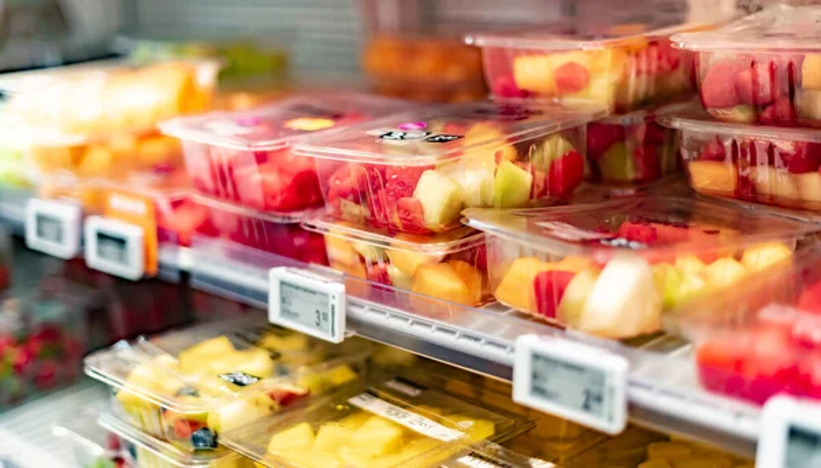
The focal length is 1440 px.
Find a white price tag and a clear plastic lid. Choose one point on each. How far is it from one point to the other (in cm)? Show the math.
White price tag: at (571, 382), depth ≈ 71.2 cm
Clear plastic lid: at (639, 227), depth ≈ 77.7 cm
Difference across the image ≈ 8.9 cm
Depth difference = 77.7 - 71.2 = 6.5 cm
Total distance = √(difference across the image² + depth difference²) = √(8.9² + 6.5²) = 11.0 cm
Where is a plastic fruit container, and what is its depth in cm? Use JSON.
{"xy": [627, 257], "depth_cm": 72.8}
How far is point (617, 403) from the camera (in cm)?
69.4
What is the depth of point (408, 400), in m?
0.963
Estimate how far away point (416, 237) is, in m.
0.837
